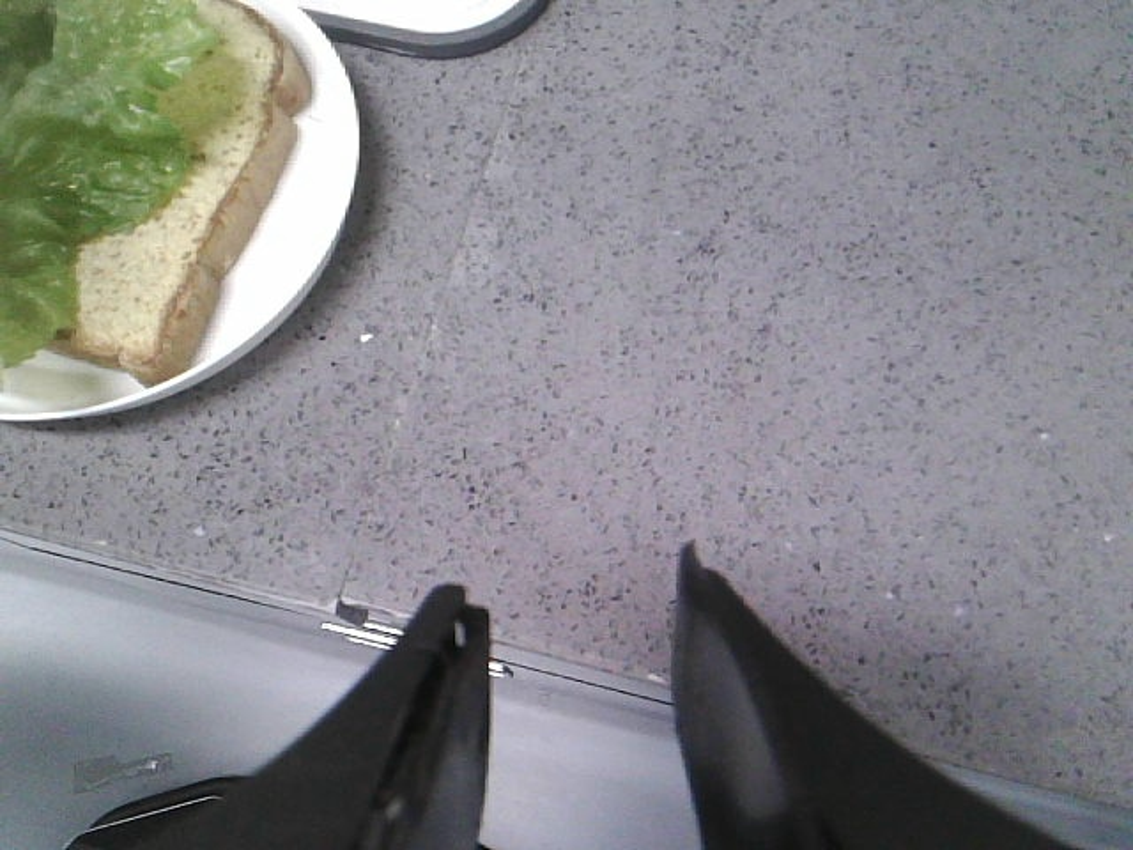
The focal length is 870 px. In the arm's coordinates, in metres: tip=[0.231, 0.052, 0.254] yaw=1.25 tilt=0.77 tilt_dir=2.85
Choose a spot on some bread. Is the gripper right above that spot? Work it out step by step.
Bread: pixel (151, 278)
Going straight down, the gripper lands at: (598, 720)
Offset right in the image ≈ -0.136 m
Offset up in the image ≈ 0.132 m
Image right, in the arm's axes = (cos(yaw), sin(yaw)) = (cos(1.25), sin(1.25)) = (0.315, 0.949)
Image up, in the arm's axes = (-sin(yaw), cos(yaw)) = (-0.949, 0.315)
Move = offset right × image right + offset up × image up = -0.136 × (0.315, 0.949) + 0.132 × (-0.949, 0.315) = (-0.168, -0.087) m
Target = tip + move = (0.231, 0.052) + (-0.168, -0.087) = (0.063, -0.035) m
Distance to move = √((-0.168)² + (-0.087)²) = 0.189 m
Lined up (within 0.02 m)? 0.189 ≥ 0.02, so no
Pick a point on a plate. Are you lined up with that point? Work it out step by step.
Plate: pixel (277, 270)
Going straight down, the gripper lands at: (598, 720)
Offset right in the image ≈ -0.100 m
Offset up in the image ≈ 0.141 m
Image right, in the arm's axes = (cos(yaw), sin(yaw)) = (cos(1.25), sin(1.25)) = (0.315, 0.949)
Image up, in the arm's axes = (-sin(yaw), cos(yaw)) = (-0.949, 0.315)
Move = offset right × image right + offset up × image up = -0.100 × (0.315, 0.949) + 0.141 × (-0.949, 0.315) = (-0.165, -0.050) m
Target = tip + move = (0.231, 0.052) + (-0.165, -0.050) = (0.066, 0.002) m
Distance to move = √((-0.165)² + (-0.050)²) = 0.172 m
Lined up (within 0.02 m)? 0.172 ≥ 0.02, so no
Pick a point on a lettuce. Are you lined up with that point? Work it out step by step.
Lettuce: pixel (92, 154)
Going straight down, the gripper lands at: (598, 720)
Offset right in the image ≈ -0.151 m
Offset up in the image ≈ 0.167 m
Image right, in the arm's axes = (cos(yaw), sin(yaw)) = (cos(1.25), sin(1.25)) = (0.315, 0.949)
Image up, in the arm's axes = (-sin(yaw), cos(yaw)) = (-0.949, 0.315)
Move = offset right × image right + offset up × image up = -0.151 × (0.315, 0.949) + 0.167 × (-0.949, 0.315) = (-0.206, -0.091) m
Target = tip + move = (0.231, 0.052) + (-0.206, -0.091) = (0.025, -0.039) m
Distance to move = √((-0.206)² + (-0.091)²) = 0.225 m
Lined up (within 0.02 m)? 0.225 ≥ 0.02, so no
